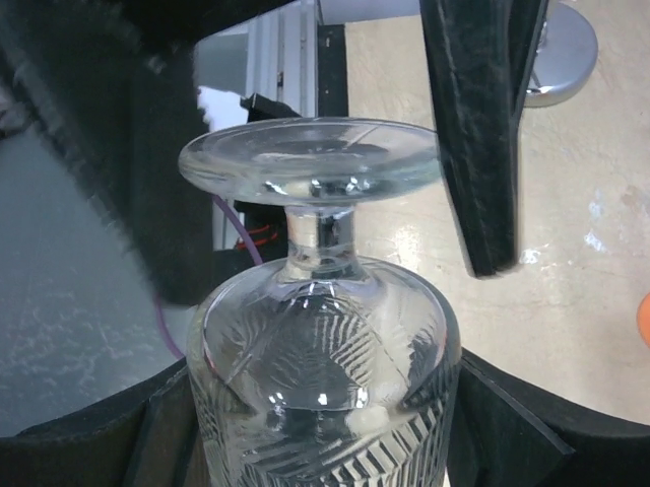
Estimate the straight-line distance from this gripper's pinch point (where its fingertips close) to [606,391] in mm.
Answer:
378

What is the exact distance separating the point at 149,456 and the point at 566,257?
466mm

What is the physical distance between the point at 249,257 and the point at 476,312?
0.801 feet

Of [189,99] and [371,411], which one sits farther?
[189,99]

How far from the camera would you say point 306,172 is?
0.081 metres

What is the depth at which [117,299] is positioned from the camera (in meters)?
0.492

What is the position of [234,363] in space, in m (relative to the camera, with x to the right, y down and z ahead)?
(-0.019, 0.025, 0.092)

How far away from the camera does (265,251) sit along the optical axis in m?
0.482

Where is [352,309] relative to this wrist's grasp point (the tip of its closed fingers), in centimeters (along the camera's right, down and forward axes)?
(0.4, -1.4, -5.5)

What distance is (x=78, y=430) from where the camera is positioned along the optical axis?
0.062 meters

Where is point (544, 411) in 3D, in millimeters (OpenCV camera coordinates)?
(36, 27, 70)

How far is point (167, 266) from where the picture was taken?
0.331 feet

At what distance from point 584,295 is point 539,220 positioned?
88mm

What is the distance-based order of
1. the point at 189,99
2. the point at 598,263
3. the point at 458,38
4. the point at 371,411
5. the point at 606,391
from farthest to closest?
the point at 598,263 → the point at 606,391 → the point at 189,99 → the point at 371,411 → the point at 458,38

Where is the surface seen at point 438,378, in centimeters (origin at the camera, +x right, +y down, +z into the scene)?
(2.4, 2.9, 9.2)

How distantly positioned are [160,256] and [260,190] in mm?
33

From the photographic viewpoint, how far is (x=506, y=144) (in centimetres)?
6.6

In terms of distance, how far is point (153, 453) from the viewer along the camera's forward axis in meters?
0.069

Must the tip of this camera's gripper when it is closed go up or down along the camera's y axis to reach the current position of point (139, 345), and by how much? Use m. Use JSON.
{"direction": "down", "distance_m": 0.081}

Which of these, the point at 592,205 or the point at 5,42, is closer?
the point at 5,42

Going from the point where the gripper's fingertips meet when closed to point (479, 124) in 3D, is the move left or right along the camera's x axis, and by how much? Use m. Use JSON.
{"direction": "right", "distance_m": 0.021}

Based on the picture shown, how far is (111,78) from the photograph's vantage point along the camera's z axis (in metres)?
0.095

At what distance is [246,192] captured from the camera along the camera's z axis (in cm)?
8.3

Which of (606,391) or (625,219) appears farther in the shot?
(625,219)

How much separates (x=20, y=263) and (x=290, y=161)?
567mm

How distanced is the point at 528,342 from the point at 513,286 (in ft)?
0.186

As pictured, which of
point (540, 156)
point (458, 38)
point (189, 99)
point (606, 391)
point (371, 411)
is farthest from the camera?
point (540, 156)
